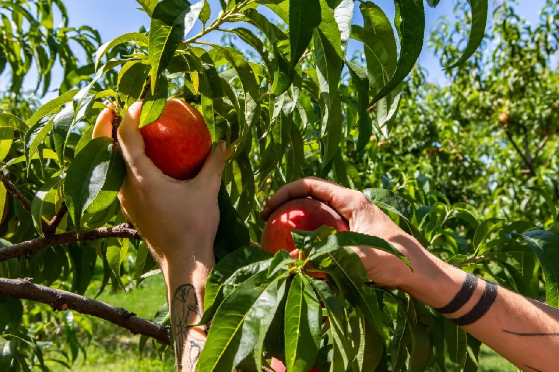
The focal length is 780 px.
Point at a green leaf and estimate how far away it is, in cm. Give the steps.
Position in the image: (351, 242)
Edge pixels: (314, 244), (404, 256)
Span in pixels = sqrt((404 - 314)^2 + (256 - 244)^2) = 91 px
Actual span ≈ 8.5 cm
Depth = focal length * actual span / span in pixels = 780 * 8.5 / 91 = 72.9 cm
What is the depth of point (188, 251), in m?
0.90
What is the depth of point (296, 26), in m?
0.67
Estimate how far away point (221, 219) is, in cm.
94.1
